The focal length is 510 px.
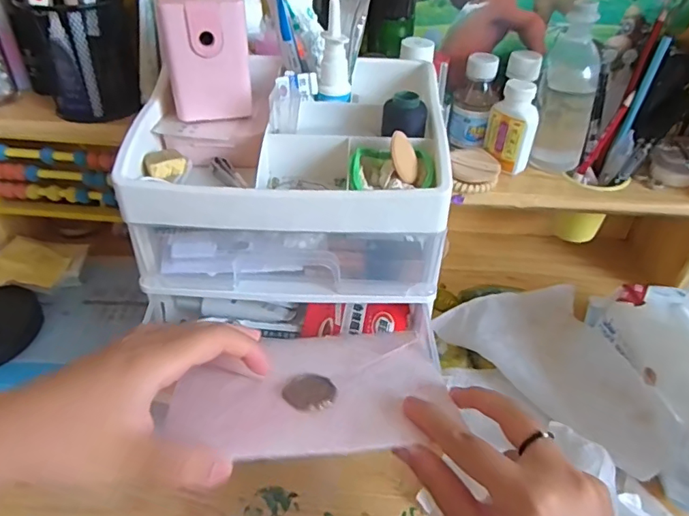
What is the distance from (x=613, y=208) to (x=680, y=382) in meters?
0.174

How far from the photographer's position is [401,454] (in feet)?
0.881

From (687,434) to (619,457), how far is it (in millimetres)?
54

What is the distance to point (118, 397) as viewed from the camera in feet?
0.771

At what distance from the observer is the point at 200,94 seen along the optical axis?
36.0cm

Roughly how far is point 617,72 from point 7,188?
62.6 cm

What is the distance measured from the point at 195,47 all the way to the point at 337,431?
10.27 inches

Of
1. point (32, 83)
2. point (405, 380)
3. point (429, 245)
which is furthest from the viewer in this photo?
point (32, 83)

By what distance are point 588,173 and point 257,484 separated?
0.423m

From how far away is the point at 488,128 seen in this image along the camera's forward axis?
506 millimetres

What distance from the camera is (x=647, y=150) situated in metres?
0.495

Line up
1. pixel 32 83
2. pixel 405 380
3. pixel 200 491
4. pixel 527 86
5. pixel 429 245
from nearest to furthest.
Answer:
1. pixel 405 380
2. pixel 429 245
3. pixel 200 491
4. pixel 527 86
5. pixel 32 83

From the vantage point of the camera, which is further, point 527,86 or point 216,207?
point 527,86

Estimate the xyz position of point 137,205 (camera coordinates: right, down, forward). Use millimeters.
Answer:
(-131, -33, 324)

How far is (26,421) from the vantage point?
0.730 ft

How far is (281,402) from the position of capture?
28.8 centimetres

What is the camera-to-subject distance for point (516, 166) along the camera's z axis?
505 millimetres

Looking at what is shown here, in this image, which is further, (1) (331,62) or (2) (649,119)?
(2) (649,119)

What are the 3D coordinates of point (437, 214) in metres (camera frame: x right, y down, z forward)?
(0.058, -0.027, 0.322)

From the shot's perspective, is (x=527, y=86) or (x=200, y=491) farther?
(x=527, y=86)

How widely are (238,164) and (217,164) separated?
0.050ft

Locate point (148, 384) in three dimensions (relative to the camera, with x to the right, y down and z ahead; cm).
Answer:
(-9.2, 6.0, 24.3)

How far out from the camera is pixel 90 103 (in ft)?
1.511
